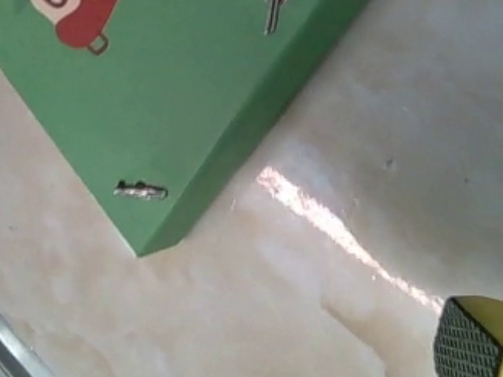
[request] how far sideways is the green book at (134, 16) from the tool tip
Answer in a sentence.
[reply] The horizontal offset in the image from the tool tip to the green book at (134, 16) is 1.9 cm to the left.
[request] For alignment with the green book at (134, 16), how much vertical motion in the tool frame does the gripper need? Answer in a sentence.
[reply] In the gripper frame, the vertical correction needed to align with the green book at (134, 16) is 2.5 cm up.
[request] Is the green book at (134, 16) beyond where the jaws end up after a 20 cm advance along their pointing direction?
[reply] No
